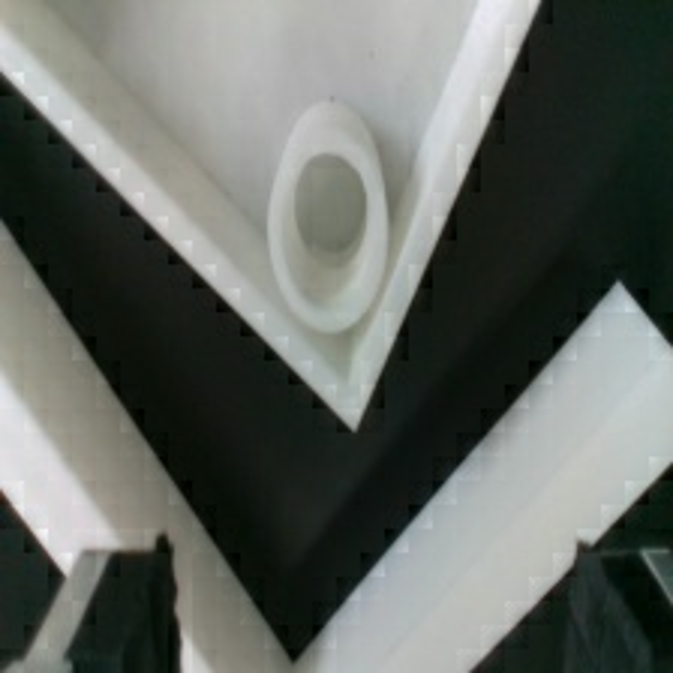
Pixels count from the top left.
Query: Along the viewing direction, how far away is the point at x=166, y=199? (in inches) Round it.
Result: ~5in
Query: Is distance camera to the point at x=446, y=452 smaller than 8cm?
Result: No
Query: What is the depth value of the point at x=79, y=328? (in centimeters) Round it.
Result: ~17cm
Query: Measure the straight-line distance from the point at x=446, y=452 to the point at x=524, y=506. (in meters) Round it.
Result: ~0.03m
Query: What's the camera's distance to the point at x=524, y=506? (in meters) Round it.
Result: ~0.15m
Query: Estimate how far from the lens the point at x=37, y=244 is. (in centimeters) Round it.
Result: ~16cm
